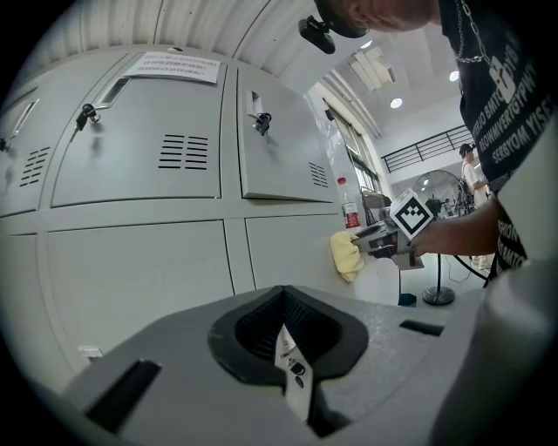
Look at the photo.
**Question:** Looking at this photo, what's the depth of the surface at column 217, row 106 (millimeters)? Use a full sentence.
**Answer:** Seen from the camera, the surface at column 217, row 106 lies at a depth of 190 millimeters.

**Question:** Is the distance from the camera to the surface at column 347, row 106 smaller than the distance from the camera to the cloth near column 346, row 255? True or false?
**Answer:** False.

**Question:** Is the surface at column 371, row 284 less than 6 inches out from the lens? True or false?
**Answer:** False.

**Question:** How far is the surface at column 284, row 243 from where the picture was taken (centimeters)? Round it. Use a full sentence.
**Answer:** The surface at column 284, row 243 lies at roughly 22 centimeters from the camera.

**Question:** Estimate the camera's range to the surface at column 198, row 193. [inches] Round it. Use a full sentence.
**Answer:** The estimated depth of the surface at column 198, row 193 from the camera is 6 inches.

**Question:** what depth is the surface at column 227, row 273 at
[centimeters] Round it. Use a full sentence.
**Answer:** The camera is separated from the surface at column 227, row 273 by 16 centimeters.

